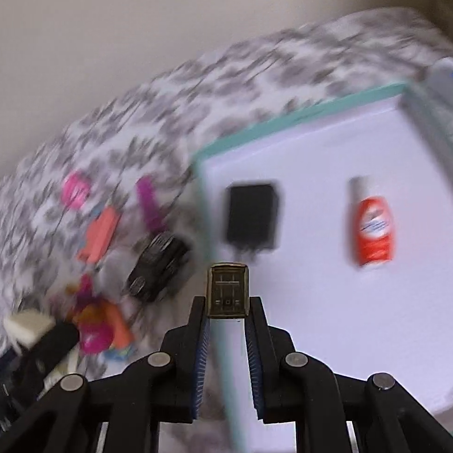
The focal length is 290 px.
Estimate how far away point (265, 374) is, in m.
0.073
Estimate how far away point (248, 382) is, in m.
0.199
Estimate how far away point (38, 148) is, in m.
0.543
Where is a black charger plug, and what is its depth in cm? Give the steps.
Location: (251, 216)
Opposite edges: (251, 252), (253, 182)
Apparent span = sqrt((253 - 251)**2 + (252 - 182)**2) = 70 px
True span ~ 5.6 cm
Distance = focal length * true span / apparent span = 290 * 5.6 / 70 = 23.2 cm
